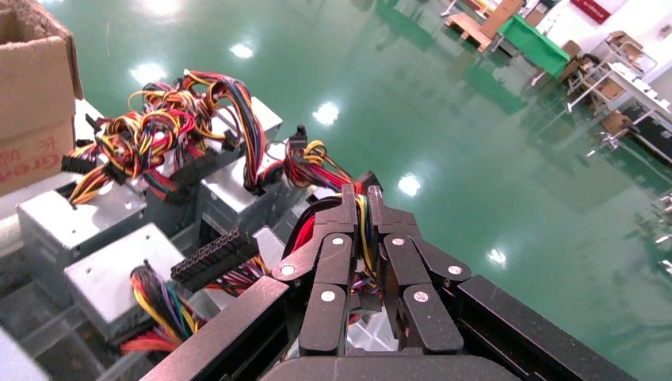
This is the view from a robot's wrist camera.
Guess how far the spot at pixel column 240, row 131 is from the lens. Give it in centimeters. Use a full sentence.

The estimated depth of the spot at pixel column 240, row 131 from the camera is 45.4 centimeters.

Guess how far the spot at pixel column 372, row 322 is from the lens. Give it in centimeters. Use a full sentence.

The estimated depth of the spot at pixel column 372, row 322 from the camera is 51.1 centimeters.

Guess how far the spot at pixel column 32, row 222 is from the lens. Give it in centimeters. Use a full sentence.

The estimated depth of the spot at pixel column 32, row 222 from the camera is 29.8 centimeters.

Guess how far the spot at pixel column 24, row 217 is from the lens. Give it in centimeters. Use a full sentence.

The estimated depth of the spot at pixel column 24, row 217 from the camera is 29.8 centimeters.

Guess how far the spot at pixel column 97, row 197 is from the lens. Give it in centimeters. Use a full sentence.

The estimated depth of the spot at pixel column 97, row 197 from the camera is 33.4 centimeters.

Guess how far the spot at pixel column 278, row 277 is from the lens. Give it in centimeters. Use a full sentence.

The estimated depth of the spot at pixel column 278, row 277 from the camera is 9.8 centimeters.

